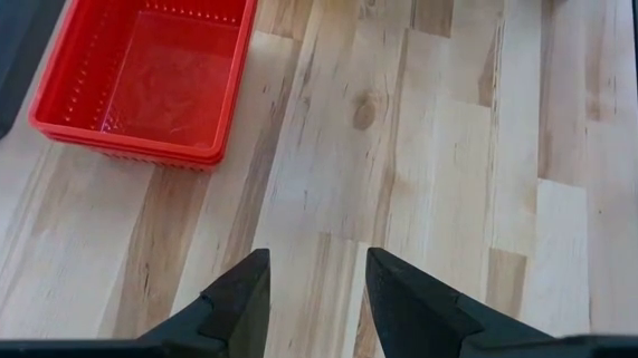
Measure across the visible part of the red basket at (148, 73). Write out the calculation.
Actual span ≈ 11.5 cm
Opposite edges: (52, 51), (238, 88)
Span in pixels = √((238 - 52)² + (88 - 51)²) = 190 px
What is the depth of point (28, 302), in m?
0.250
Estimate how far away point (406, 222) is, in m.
0.289
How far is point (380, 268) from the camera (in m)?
0.093
